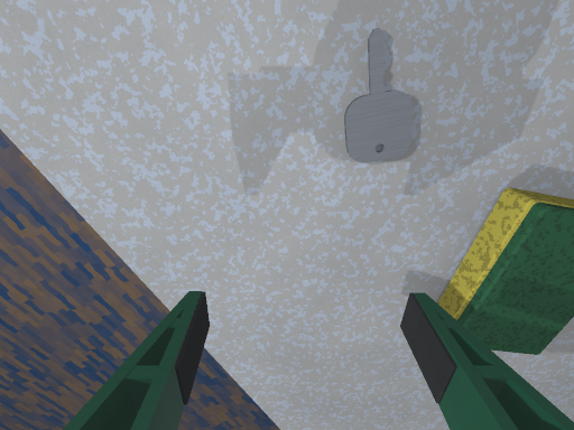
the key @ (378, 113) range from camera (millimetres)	115
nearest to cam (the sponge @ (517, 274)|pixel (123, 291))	sponge @ (517, 274)
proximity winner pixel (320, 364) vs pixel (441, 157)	pixel (441, 157)
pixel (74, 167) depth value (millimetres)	123
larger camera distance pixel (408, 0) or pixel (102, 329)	pixel (102, 329)
